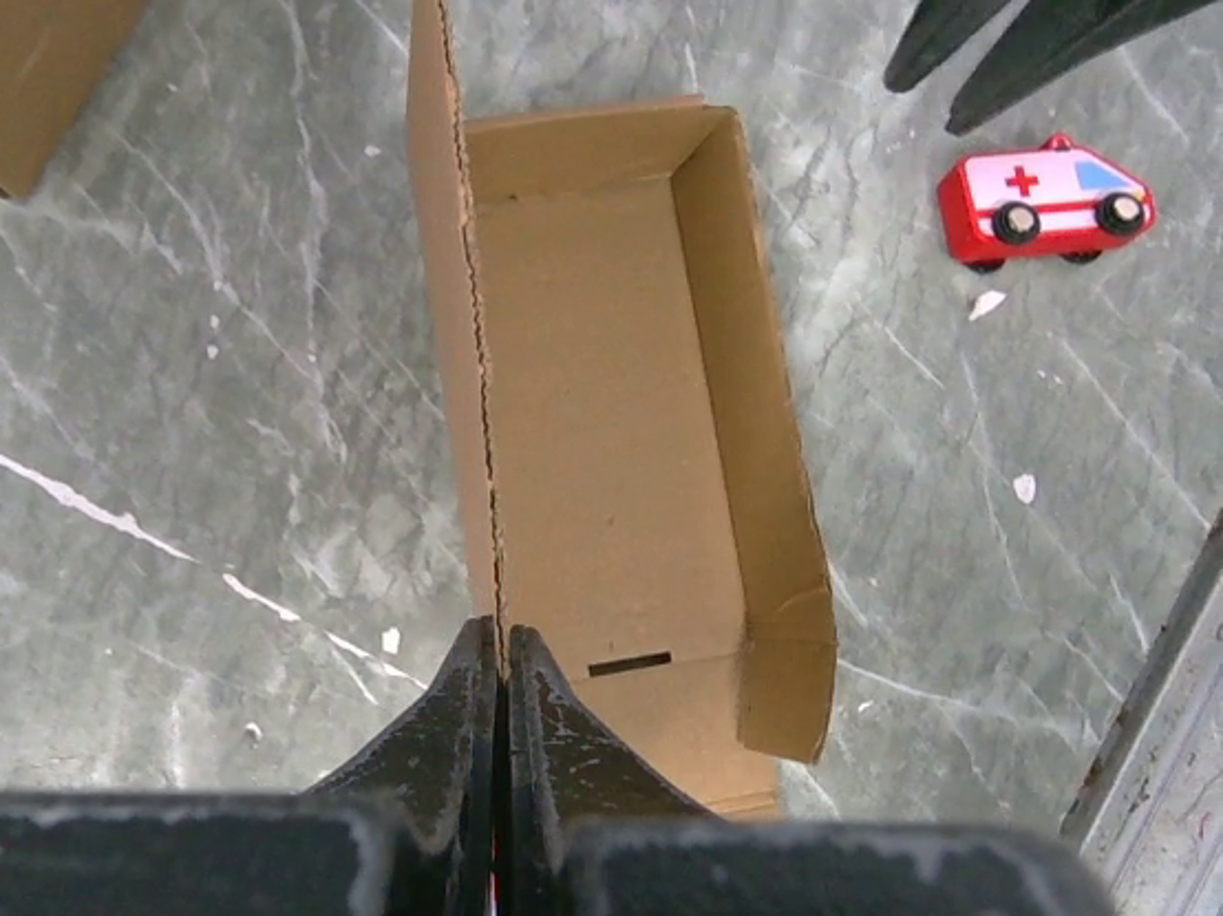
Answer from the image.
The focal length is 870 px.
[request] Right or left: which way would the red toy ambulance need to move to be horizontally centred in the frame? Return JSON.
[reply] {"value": "left"}
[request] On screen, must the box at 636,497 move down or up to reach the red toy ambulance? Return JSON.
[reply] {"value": "up"}
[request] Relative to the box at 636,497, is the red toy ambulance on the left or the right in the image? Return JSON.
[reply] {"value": "right"}
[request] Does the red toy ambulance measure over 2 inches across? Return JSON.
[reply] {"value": false}
